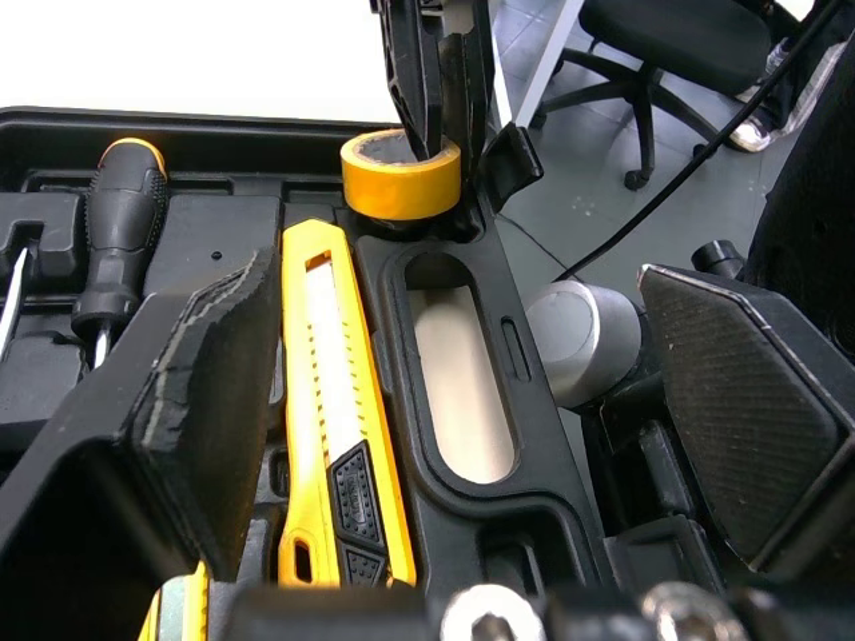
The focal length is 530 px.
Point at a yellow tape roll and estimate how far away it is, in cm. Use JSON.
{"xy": [390, 186], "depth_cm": 20.4}
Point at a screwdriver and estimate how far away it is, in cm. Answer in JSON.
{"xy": [126, 200], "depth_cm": 19.7}
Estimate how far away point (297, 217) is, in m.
0.227
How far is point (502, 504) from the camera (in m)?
0.161
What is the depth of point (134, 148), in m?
0.213
